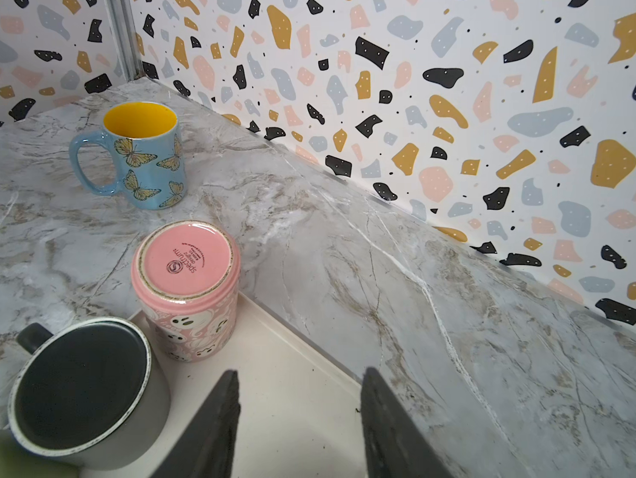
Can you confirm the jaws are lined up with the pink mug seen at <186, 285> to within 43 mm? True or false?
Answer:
false
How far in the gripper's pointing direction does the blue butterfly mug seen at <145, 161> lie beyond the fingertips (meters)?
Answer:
roughly 0.283 m
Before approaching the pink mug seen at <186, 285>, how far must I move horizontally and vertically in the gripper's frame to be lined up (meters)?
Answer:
0.087 m to the left and 0.057 m down
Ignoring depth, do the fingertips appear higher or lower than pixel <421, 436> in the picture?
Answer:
higher
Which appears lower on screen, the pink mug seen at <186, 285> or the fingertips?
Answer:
the fingertips
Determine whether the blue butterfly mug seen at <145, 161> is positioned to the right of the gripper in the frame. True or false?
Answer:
false
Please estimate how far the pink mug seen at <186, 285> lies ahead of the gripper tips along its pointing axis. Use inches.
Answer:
roughly 4.7 in
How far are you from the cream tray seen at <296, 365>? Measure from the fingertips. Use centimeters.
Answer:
roughly 23.9 cm
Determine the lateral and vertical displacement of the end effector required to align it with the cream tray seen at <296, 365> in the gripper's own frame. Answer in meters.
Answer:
0.001 m to the left and 0.186 m down
